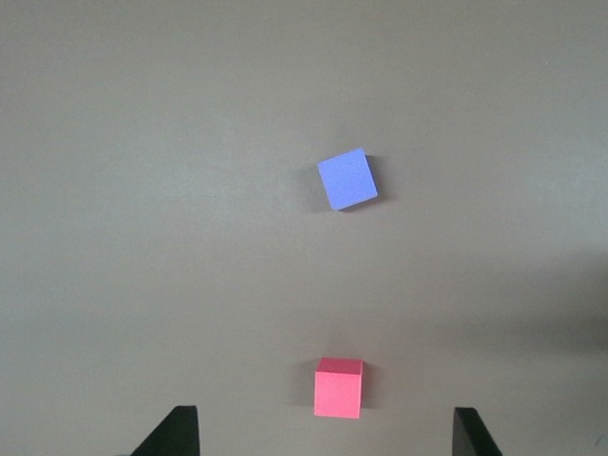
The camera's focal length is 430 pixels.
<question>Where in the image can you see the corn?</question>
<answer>This photo doesn't show any corn.</answer>
